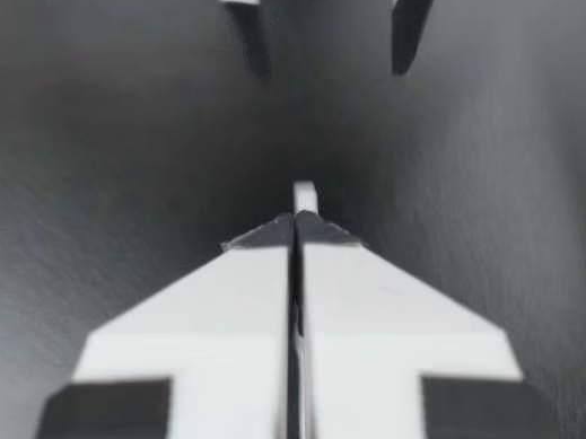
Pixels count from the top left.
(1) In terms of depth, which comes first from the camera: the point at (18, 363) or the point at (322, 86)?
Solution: the point at (18, 363)
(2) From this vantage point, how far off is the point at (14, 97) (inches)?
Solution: roughly 14.6 in
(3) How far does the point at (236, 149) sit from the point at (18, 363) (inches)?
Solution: roughly 5.4 in
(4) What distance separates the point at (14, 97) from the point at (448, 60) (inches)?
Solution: roughly 8.9 in
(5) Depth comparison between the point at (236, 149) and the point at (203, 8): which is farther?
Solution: the point at (203, 8)
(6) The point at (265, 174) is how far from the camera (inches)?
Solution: roughly 13.2 in
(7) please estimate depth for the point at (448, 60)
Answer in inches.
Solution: roughly 14.6 in
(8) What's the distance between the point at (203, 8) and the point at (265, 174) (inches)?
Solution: roughly 4.9 in
